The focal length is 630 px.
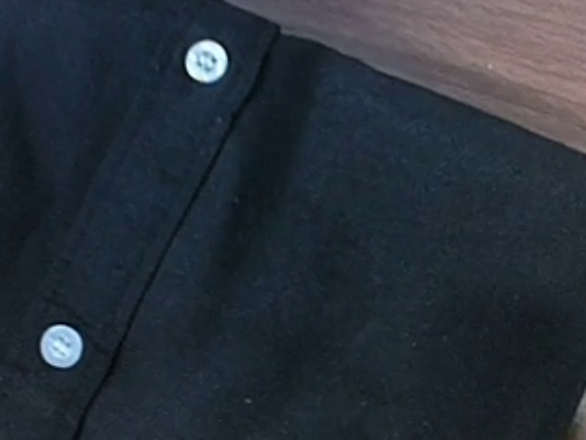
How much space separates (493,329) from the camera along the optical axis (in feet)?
0.507

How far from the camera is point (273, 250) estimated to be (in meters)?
0.171

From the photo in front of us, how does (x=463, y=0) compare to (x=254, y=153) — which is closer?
(x=254, y=153)

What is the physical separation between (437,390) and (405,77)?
4.15 inches

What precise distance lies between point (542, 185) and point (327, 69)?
69 mm

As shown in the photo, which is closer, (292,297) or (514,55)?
(292,297)

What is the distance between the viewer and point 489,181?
16.2cm

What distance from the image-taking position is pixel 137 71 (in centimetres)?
18.0

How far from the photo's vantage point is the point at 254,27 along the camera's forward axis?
0.180m

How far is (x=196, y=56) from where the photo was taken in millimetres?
179

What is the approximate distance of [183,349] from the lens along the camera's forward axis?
16.6 cm

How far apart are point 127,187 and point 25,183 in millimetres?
32

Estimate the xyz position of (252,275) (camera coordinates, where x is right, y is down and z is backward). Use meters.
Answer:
(-0.011, 0.015, -0.170)

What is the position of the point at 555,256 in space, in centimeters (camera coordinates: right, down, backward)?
(6.7, 1.1, -15.4)

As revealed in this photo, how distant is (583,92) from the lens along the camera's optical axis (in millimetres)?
177

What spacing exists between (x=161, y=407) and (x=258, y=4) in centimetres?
16.1

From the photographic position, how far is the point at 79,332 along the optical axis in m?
0.167

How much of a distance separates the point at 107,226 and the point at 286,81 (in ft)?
0.215

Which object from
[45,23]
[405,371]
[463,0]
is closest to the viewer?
[405,371]

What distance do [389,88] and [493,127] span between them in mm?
32

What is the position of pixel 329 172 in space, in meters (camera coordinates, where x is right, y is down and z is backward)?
(0.010, -0.013, -0.174)

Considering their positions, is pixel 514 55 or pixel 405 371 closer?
pixel 405 371

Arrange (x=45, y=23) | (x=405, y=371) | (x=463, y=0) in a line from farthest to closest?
1. (x=463, y=0)
2. (x=45, y=23)
3. (x=405, y=371)
